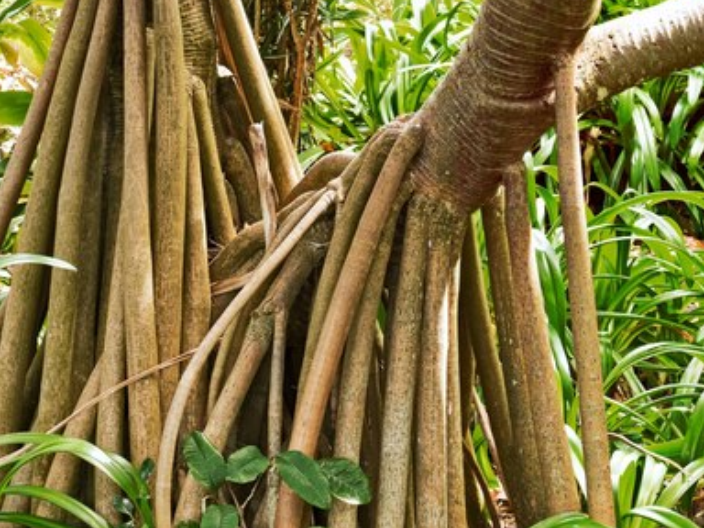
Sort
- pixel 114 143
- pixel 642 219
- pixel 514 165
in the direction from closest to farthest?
1. pixel 514 165
2. pixel 114 143
3. pixel 642 219

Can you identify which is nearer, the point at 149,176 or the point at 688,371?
the point at 149,176

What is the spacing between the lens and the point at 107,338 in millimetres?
2198

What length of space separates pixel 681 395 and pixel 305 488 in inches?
42.4

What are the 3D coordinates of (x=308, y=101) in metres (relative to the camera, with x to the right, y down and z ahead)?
(-0.16, -0.62, 4.97)

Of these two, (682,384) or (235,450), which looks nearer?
(235,450)

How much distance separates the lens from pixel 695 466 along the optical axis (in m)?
2.26

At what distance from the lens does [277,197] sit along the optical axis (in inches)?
99.9

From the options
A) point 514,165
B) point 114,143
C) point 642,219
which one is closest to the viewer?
point 514,165

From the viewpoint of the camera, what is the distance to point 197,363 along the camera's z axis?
2.05m

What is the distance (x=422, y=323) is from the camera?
205 cm

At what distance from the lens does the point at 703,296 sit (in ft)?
9.92

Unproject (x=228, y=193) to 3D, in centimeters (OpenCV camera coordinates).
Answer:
(-24, -14, 256)

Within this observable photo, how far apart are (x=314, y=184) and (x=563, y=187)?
0.57 metres

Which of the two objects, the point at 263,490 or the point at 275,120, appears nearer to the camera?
the point at 263,490

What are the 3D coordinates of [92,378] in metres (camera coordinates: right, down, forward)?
(-0.44, 0.20, 2.22)

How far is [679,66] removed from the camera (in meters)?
2.01

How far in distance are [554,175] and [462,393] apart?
1712 millimetres

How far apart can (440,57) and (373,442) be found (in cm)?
252

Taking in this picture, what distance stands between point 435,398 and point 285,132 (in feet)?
2.46

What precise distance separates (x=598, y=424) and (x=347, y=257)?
18.6 inches

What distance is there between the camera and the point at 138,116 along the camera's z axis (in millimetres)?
2248

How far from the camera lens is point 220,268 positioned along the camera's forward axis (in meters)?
2.35
